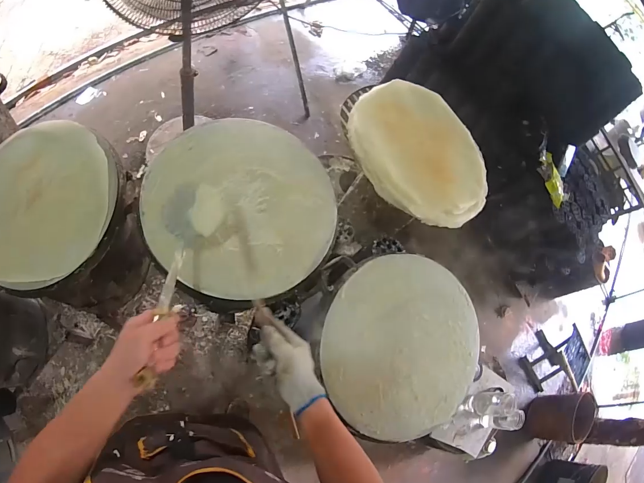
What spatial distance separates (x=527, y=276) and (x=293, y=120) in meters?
1.590

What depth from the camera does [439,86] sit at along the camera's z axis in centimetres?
145.2

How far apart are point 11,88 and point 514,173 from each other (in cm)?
292.3

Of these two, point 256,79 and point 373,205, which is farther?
point 256,79

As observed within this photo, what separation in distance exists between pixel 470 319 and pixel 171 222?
2.217ft

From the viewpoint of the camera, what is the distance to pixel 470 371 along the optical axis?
737mm

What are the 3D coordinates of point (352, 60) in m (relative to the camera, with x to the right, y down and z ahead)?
(0.246, -1.222, 2.158)

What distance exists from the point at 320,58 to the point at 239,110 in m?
0.741

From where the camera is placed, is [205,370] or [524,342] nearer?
[205,370]

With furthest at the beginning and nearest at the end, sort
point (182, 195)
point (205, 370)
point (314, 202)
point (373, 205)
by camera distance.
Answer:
1. point (205, 370)
2. point (373, 205)
3. point (314, 202)
4. point (182, 195)

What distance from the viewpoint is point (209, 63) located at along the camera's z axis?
5.844ft

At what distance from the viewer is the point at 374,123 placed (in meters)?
0.772

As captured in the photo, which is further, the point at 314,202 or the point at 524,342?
the point at 524,342

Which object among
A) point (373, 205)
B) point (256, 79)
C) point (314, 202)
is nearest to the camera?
point (314, 202)

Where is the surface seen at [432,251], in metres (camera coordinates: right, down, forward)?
(0.596, 0.057, 1.820)

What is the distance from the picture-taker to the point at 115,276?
2.496 feet

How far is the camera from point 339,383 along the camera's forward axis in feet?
2.038

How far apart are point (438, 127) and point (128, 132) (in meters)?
1.429

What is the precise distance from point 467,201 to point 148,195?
0.721m

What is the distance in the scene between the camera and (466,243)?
178.0 centimetres

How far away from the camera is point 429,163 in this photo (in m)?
0.777

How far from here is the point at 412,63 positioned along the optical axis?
1.509 m

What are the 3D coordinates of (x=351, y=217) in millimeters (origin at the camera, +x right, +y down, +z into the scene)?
(91, -73, 1054)
